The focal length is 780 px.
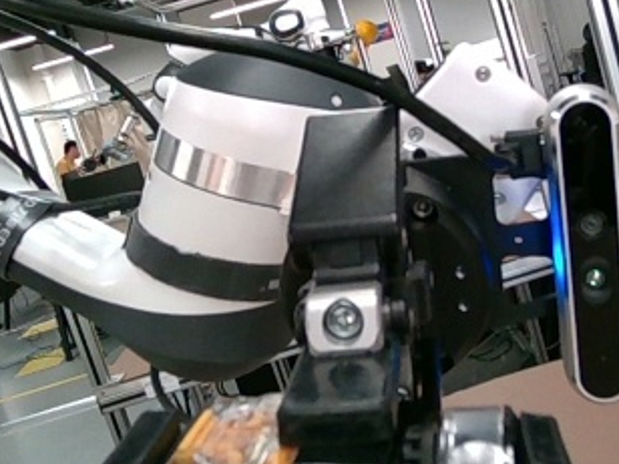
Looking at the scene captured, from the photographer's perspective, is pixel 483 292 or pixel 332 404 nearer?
pixel 332 404

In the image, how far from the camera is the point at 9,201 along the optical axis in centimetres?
39.3

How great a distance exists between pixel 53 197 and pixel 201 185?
11.5 cm

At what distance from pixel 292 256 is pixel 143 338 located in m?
0.203

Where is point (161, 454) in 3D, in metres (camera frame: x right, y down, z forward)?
(-0.026, 0.040, 0.150)

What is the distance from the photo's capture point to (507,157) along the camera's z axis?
0.840 ft

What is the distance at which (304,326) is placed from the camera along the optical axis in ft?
0.519

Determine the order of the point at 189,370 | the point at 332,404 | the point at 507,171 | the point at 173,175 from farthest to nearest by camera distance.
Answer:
the point at 189,370, the point at 173,175, the point at 507,171, the point at 332,404

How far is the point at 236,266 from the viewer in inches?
13.19

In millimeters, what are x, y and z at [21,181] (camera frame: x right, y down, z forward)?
(-147, -27, 418)

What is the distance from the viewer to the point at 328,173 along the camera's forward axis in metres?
0.178

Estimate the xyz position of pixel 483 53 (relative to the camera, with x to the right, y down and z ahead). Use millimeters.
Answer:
(67, -69, 291)

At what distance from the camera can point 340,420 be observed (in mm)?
137

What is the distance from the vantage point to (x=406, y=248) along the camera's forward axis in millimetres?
179

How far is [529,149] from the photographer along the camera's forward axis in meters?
0.257

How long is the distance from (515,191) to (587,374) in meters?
0.068

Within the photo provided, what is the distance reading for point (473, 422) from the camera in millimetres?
140

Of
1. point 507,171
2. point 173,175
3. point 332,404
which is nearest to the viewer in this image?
point 332,404

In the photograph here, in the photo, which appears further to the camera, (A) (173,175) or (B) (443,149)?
(A) (173,175)

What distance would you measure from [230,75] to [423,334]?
0.161m

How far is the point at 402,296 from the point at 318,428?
3.7 cm

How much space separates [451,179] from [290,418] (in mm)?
149
